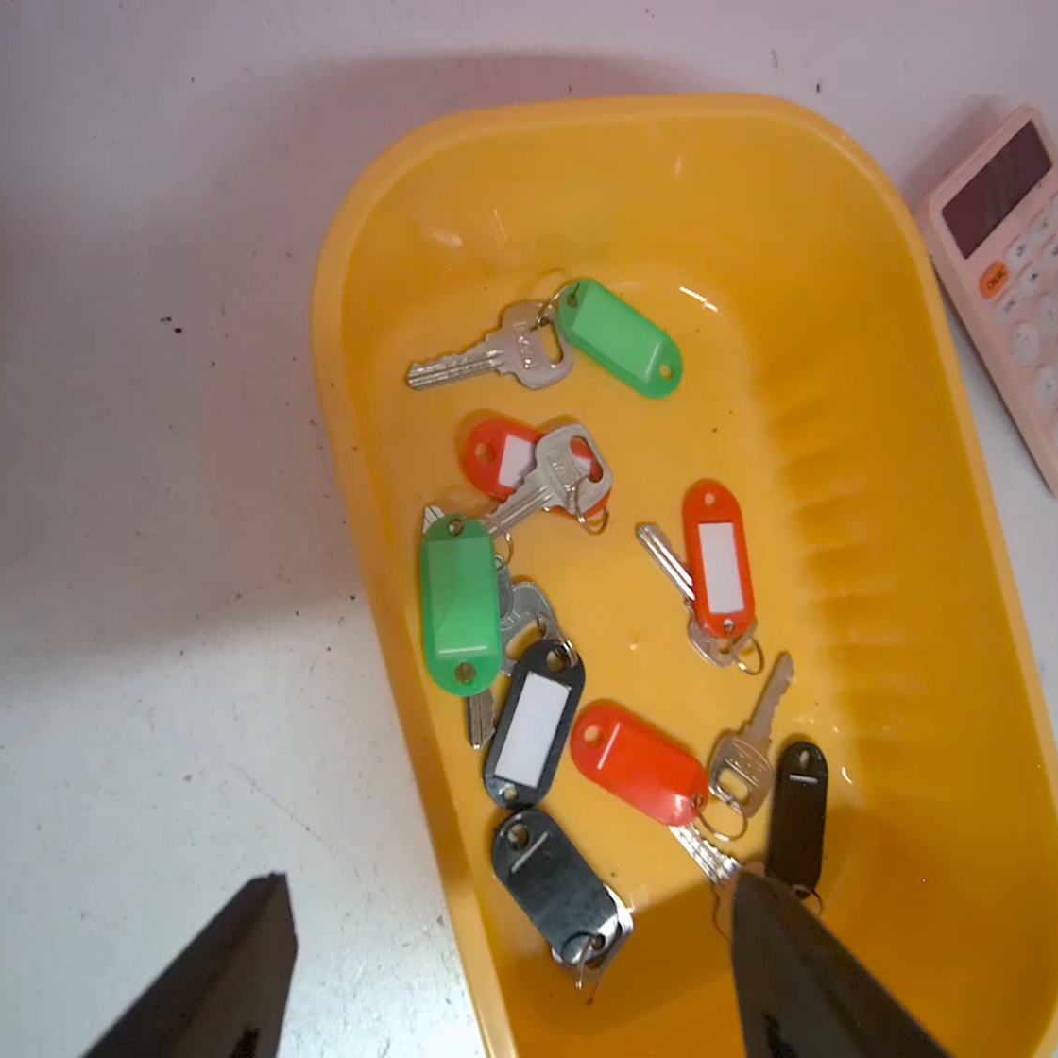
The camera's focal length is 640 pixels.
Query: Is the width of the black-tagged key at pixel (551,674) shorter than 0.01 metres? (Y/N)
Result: N.
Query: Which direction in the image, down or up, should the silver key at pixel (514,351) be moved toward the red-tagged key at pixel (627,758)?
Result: down
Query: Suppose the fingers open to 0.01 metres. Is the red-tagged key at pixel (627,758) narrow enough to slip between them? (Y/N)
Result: N.
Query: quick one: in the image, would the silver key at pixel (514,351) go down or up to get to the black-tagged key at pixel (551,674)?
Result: down
